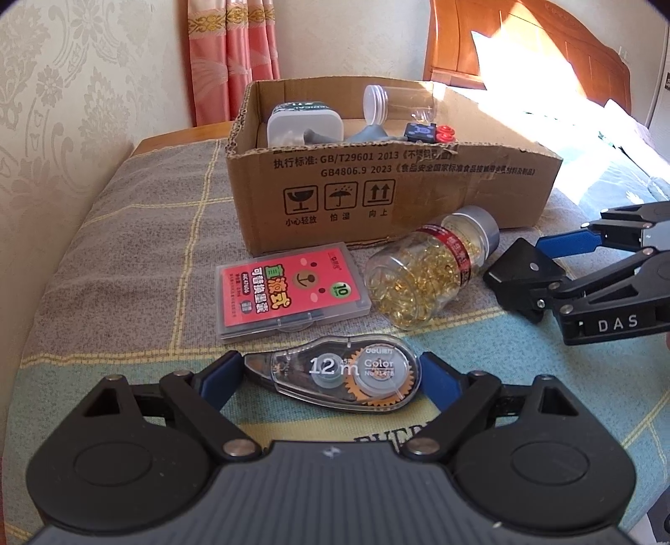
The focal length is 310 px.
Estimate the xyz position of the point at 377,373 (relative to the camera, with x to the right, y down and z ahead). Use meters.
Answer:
(0.021, 0.042, 0.138)

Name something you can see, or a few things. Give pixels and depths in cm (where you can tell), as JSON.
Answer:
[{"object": "capsule bottle", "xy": [427, 268], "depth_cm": 15.4}, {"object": "red refill case", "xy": [291, 294], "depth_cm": 17.8}, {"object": "open cardboard box", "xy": [394, 197], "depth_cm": 19.1}, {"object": "clear correction tape", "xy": [335, 371]}]

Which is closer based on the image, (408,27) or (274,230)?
(274,230)

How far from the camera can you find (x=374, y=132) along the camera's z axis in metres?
0.204

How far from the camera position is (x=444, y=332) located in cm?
17.4

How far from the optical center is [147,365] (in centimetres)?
15.2

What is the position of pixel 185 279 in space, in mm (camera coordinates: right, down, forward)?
(-98, -2, 194)

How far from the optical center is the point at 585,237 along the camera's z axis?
17.8 centimetres

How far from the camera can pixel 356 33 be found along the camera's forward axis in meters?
1.043

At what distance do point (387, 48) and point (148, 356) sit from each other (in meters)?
1.506

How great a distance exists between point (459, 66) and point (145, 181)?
1.359 meters

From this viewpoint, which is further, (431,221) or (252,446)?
(431,221)

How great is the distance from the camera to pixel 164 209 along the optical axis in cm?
24.2

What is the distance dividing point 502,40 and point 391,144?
4.870 ft

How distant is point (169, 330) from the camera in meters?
0.169

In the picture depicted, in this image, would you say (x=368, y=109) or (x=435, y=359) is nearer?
(x=435, y=359)

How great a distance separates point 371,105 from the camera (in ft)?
1.090

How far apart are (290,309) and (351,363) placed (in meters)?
0.048
